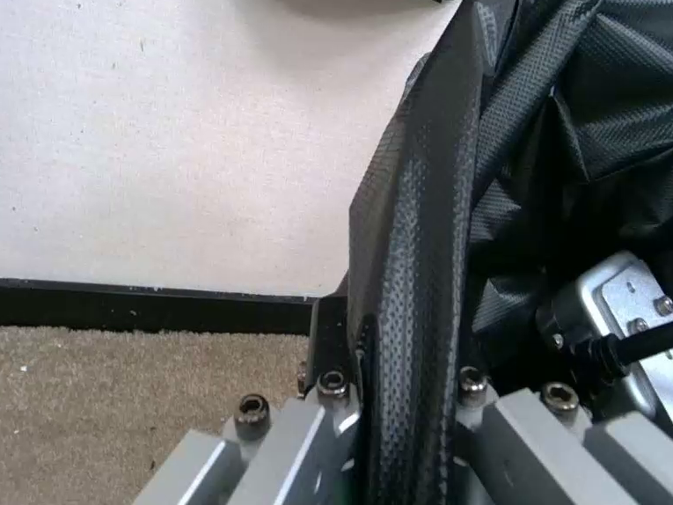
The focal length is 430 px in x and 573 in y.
Along the camera's viewing axis, the point at (478, 395) is 10.0 cm out.
Seen from the camera, the point at (15, 62) lies at a depth of 39.2 cm.
Given the point at (91, 476) and the trash bag @ (629, 80), the farther one from the lens is the point at (91, 476).
The estimated depth of the point at (228, 197) from the camera is 51.1 cm.
Measured point to point, the point at (91, 476) and the trash bag @ (629, 80) are 52.2 cm apart.
The estimated depth of the point at (215, 136) from the camera is 46.9 cm.
The point at (256, 88) appears at a camera distance of 45.1 cm.
The vector from the point at (15, 62) to the point at (256, 88) has a length of 21.6 cm.
